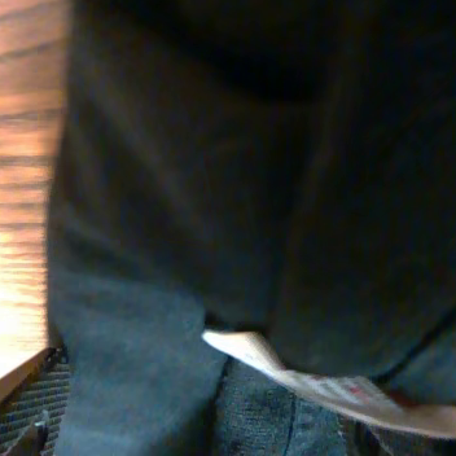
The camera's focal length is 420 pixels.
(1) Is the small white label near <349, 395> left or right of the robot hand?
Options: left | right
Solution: right
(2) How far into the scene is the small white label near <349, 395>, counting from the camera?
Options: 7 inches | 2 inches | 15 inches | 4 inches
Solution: 4 inches
